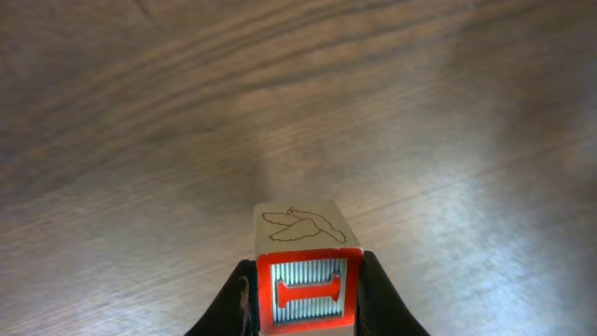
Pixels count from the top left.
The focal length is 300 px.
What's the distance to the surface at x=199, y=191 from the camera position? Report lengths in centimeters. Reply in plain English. The distance from the camera to the surface at x=199, y=191 is 14.4 cm.
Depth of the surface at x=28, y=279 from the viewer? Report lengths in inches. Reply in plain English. The surface at x=28, y=279 appears at a camera distance of 5.8 in.
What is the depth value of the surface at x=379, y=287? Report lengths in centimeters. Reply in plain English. The surface at x=379, y=287 appears at a camera distance of 7.3 cm.
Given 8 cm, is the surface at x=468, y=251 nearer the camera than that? Nope.
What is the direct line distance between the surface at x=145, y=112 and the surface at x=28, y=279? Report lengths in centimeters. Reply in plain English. The estimated distance from the surface at x=28, y=279 to the surface at x=145, y=112 is 10.3 cm.
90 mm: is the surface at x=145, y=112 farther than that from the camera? Yep.
